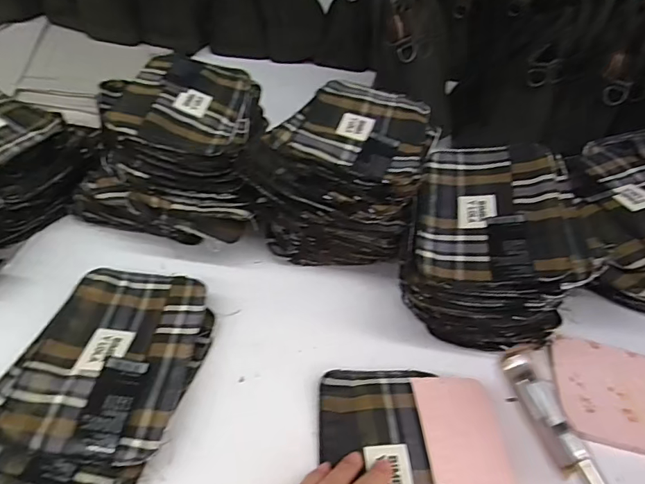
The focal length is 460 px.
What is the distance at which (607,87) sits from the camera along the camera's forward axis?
0.655m

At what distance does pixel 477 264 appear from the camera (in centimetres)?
42.0

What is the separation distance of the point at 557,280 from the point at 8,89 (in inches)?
33.75

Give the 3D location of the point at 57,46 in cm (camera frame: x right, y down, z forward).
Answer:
(-51.7, -38.0, 89.7)

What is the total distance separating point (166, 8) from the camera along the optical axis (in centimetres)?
89.0

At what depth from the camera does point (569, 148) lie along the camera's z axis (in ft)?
2.329

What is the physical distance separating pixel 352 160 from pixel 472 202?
0.131 meters

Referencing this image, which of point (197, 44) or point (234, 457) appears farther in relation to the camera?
point (197, 44)

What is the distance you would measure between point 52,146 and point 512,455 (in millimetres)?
574

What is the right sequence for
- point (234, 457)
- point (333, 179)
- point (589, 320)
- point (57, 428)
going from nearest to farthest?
point (57, 428), point (234, 457), point (333, 179), point (589, 320)

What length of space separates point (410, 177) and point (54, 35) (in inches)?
33.79

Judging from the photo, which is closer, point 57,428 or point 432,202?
point 57,428

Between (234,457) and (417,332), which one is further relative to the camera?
(417,332)

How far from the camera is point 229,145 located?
512 millimetres

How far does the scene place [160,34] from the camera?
930mm

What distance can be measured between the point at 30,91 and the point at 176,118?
1.450 feet

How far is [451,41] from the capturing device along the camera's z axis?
0.920 metres

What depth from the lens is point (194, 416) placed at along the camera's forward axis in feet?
1.291

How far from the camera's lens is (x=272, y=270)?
536mm

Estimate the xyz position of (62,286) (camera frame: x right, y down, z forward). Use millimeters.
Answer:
(-278, 47, 484)

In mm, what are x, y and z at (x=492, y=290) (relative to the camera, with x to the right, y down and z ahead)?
(144, 41, 398)

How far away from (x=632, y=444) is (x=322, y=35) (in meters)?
0.860

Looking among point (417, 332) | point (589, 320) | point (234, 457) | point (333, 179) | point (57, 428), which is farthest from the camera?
point (589, 320)
